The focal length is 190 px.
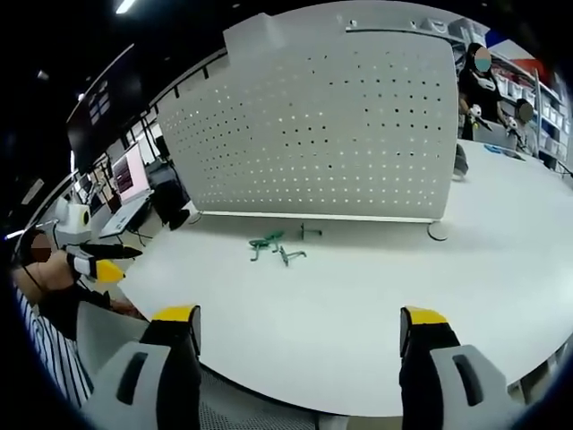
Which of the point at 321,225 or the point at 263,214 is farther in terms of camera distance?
the point at 263,214

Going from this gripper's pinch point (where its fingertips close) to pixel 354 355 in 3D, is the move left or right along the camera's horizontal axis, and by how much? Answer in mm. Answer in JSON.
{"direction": "right", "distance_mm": 62}

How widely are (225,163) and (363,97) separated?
34.0 centimetres

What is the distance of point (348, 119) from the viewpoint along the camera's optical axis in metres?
0.278

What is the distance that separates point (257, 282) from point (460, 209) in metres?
0.500

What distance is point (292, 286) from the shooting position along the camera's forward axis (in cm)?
30.6

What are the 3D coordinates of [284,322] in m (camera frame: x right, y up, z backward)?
(-0.021, -0.154, -0.254)

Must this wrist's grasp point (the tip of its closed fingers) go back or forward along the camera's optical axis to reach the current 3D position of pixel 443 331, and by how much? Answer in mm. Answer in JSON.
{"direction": "back", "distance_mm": 70}

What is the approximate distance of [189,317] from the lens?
3.16 inches

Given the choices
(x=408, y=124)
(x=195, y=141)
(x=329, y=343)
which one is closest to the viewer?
(x=329, y=343)

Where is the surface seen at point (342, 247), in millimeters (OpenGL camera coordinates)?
(84, -52, -352)

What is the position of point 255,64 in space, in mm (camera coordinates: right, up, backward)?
(-78, 282, -251)

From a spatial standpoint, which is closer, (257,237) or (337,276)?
(337,276)

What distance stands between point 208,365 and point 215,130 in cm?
46.4

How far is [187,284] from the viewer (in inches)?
13.75

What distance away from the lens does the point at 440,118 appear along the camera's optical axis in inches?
8.40

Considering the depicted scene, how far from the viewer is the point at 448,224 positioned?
0.320 meters

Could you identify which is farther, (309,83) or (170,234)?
(170,234)

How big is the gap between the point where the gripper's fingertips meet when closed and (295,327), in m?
0.156

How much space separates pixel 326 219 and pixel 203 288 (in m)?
0.310

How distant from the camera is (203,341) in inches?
9.41

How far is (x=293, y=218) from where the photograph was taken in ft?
1.508

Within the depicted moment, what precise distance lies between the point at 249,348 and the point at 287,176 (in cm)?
33.1

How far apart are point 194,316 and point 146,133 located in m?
5.213

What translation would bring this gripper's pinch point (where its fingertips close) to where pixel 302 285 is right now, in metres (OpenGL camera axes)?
(-0.005, -0.053, -0.176)

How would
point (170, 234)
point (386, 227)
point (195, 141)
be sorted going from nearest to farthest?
point (386, 227) < point (195, 141) < point (170, 234)

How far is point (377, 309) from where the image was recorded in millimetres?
238
